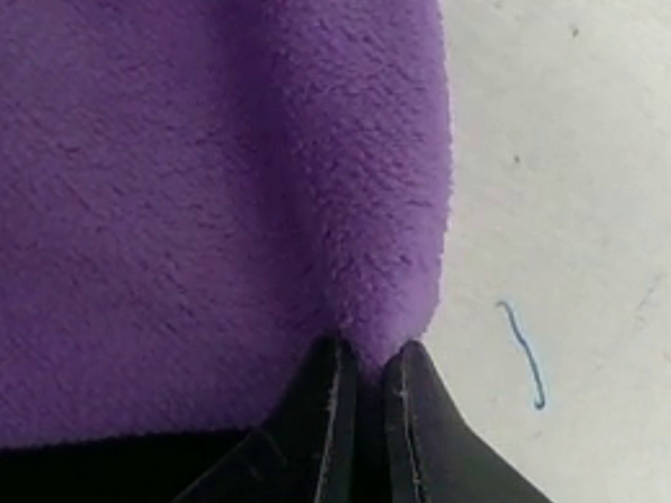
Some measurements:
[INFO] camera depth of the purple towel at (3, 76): 0.158 m.
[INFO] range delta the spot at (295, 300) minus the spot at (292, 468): 0.065 m.
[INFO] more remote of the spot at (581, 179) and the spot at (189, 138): The spot at (581, 179).
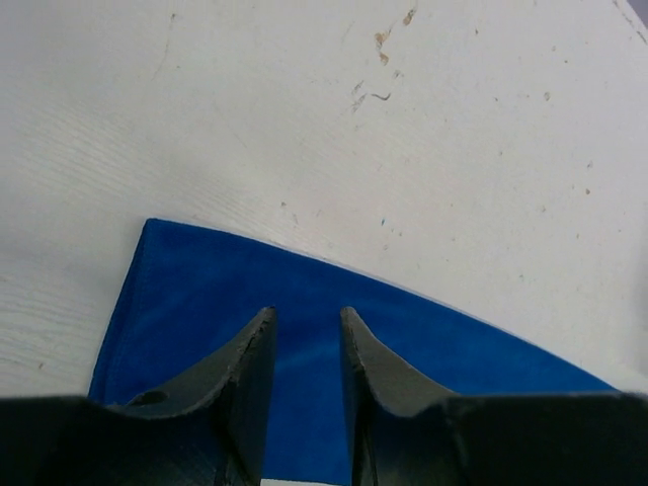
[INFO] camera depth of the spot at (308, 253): 0.266 m.
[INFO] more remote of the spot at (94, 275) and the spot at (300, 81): The spot at (300, 81).
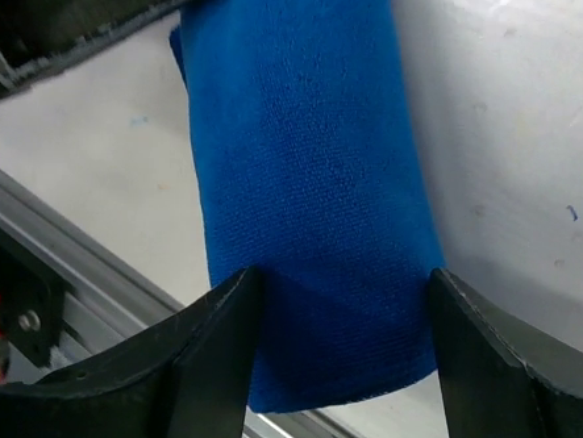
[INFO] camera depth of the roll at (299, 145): 0.145 m.
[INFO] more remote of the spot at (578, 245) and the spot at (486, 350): The spot at (578, 245).
